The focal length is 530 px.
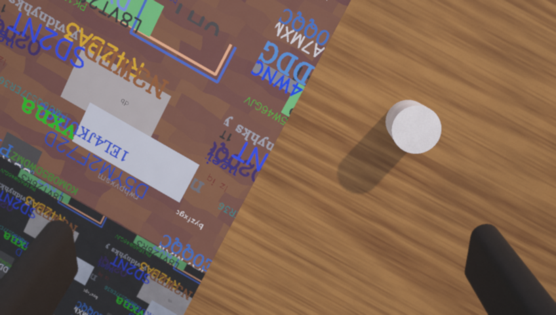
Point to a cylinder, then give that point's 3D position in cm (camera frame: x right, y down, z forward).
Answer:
(413, 126), at (8.0, -1.8, 31.2)

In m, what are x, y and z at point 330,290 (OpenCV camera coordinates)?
(0.038, 0.097, 0.382)

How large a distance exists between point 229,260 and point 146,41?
16.7 centimetres

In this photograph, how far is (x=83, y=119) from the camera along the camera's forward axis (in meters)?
0.380

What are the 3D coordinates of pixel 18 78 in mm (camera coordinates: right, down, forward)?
(-188, -57, 380)

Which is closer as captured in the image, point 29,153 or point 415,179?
point 415,179

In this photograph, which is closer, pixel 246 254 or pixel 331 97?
pixel 331 97

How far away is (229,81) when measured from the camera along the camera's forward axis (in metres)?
0.363

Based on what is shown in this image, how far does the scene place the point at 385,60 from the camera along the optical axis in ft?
1.142

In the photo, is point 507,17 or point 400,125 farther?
point 507,17

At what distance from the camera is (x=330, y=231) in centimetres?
37.4

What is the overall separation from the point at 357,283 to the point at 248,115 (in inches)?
5.65

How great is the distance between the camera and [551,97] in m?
0.341

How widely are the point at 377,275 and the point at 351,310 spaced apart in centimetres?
3.3

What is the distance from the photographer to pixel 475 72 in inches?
13.51

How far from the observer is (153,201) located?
1.264ft

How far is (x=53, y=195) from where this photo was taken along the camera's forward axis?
3.914ft

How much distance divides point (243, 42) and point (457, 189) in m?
0.176
